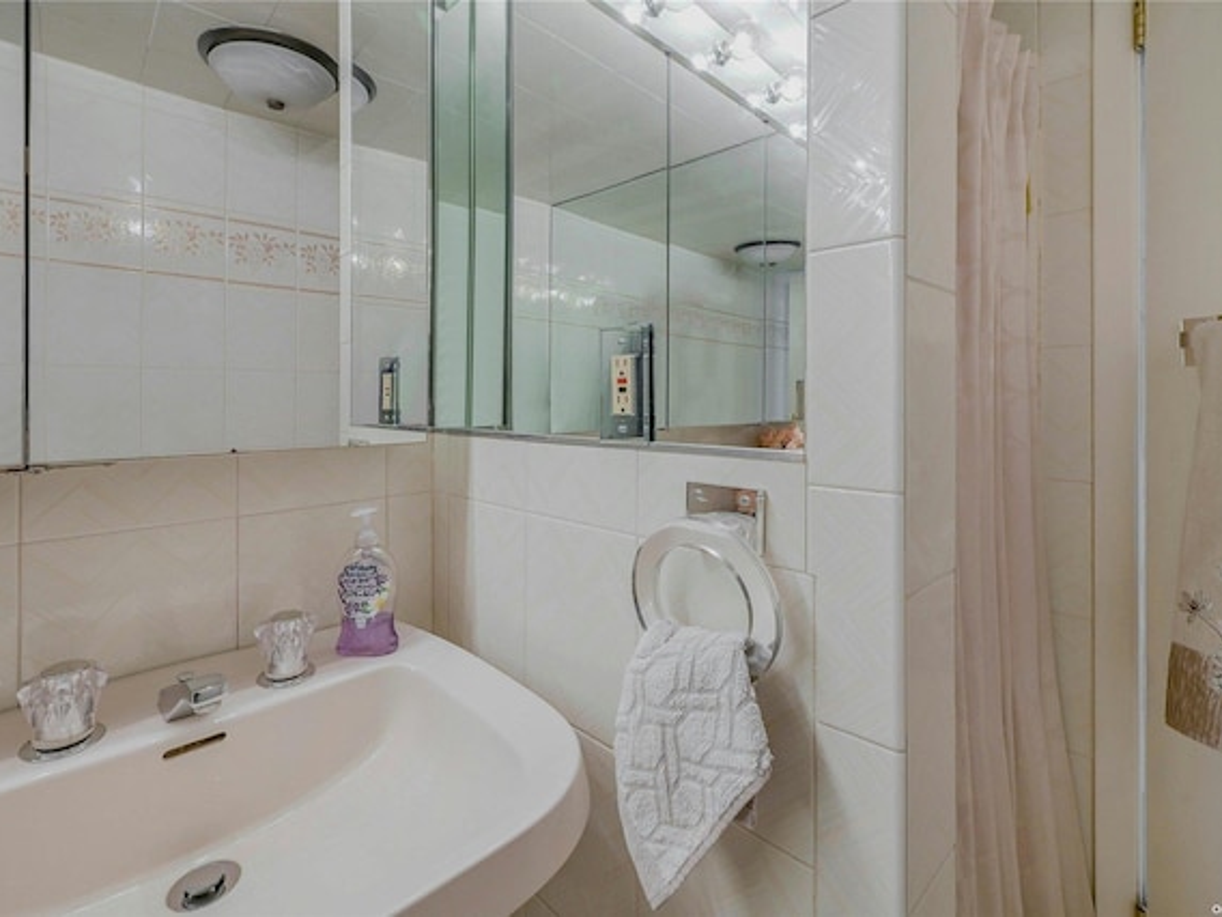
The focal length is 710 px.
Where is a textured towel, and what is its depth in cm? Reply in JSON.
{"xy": [685, 750], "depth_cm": 62.8}
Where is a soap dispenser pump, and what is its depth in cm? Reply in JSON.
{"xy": [366, 595], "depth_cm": 85.3}
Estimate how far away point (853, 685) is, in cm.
60.1
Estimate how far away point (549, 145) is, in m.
1.061
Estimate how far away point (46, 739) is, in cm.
64.7
